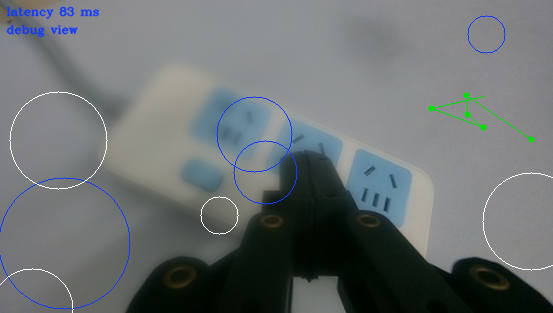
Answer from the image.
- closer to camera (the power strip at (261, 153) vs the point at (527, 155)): The power strip at (261, 153)
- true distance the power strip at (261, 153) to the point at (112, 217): 8.4 centimeters
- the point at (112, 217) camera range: 14.7 centimeters
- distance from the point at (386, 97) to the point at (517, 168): 10.9 centimeters
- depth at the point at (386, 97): 21.3 centimeters
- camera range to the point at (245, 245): 6.2 centimeters
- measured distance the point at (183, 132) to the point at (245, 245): 9.4 centimeters
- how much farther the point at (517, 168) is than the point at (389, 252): 14.7 centimeters
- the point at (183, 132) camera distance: 14.1 centimeters
